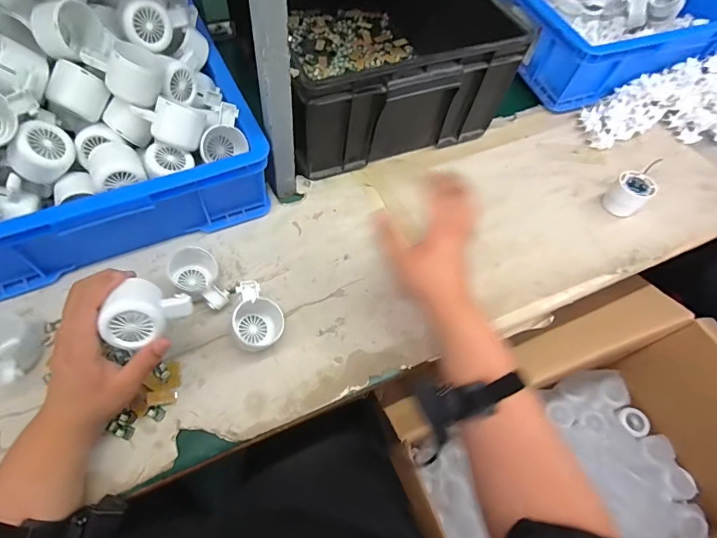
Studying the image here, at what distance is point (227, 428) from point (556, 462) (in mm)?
337

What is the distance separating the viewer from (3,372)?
39.9 centimetres

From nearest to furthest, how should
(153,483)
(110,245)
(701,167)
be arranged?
(153,483) < (110,245) < (701,167)

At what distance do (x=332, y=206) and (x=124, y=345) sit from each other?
1.163 feet

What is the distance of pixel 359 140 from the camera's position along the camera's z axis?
634mm

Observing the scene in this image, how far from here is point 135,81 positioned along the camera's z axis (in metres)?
0.458

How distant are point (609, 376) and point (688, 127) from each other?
1.642 feet

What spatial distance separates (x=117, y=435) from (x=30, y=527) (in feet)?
0.362

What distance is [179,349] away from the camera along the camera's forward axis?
47.9cm

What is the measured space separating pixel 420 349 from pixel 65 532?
41.2 cm

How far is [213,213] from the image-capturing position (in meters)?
0.562

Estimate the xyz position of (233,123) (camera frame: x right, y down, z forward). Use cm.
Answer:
(-16.5, -18.8, 52.6)

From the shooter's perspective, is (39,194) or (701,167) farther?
(701,167)

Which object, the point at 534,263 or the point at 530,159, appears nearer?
the point at 534,263

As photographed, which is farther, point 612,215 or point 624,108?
point 624,108

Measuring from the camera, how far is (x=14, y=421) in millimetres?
417

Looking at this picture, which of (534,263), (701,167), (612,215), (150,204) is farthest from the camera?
(701,167)

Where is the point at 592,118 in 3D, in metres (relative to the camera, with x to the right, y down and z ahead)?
(0.424, -0.274, 0.801)

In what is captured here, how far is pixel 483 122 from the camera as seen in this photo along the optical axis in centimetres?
73.6

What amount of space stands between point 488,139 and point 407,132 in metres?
0.149

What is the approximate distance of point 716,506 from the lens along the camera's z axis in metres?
0.762

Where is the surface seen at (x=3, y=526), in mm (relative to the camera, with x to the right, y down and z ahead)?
(-305, 221, 309)

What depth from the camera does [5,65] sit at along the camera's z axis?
1.338 ft
